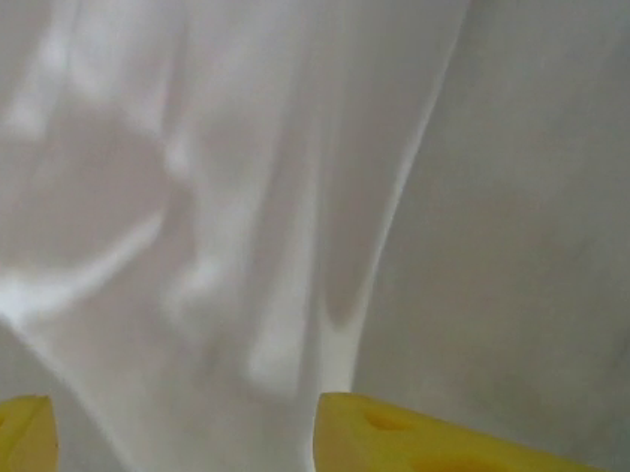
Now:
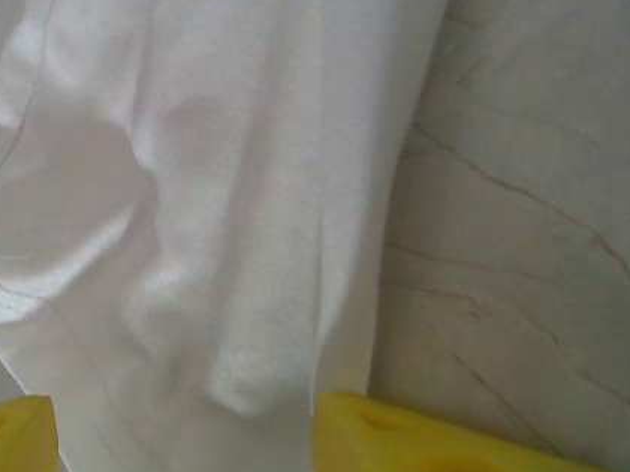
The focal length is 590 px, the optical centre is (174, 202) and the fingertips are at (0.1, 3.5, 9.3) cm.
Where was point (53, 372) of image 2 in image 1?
[91, 359]
